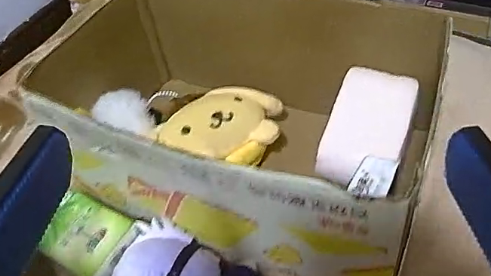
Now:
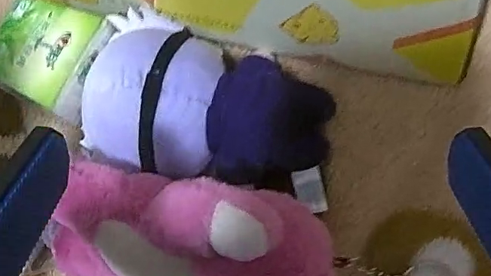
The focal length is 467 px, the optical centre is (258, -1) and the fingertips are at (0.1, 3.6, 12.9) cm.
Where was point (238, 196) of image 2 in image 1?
out of view
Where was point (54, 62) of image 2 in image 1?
[93, 249]
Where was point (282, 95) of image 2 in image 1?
out of view
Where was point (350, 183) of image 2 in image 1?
out of view
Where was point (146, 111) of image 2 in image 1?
out of view
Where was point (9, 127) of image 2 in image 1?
out of view
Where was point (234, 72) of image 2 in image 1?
out of view
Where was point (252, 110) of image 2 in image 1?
out of view
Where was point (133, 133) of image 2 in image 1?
out of view
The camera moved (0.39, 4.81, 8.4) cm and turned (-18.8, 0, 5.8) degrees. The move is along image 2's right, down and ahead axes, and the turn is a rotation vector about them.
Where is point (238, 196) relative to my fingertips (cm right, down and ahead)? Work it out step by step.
Same point in image 1: out of view, so can't triangulate
Estimated depth ≈ 13.1 cm
Right of the camera ≈ -0.6 cm
Down from the camera ≈ 5.9 cm
From the fingertips = (right, down, depth) - fingertips = (-0.6, 5.9, 13.1) - (0.1, 3.6, 12.9) = (-0.7, 2.3, 0.2) cm
Between the fingers? no
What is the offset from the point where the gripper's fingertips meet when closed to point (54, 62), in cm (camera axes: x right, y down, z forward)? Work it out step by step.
Same point in image 1: (93, 249)
Lens distortion: too large to triangulate
Estimated depth ≈ 20.3 cm
Right of the camera ≈ -9.6 cm
Down from the camera ≈ 3.0 cm
From the fingertips = (right, down, depth) - fingertips = (-9.6, 3.0, 20.3) - (0.1, 3.6, 12.9) = (-9.7, -0.6, 7.4) cm
Between the fingers? no
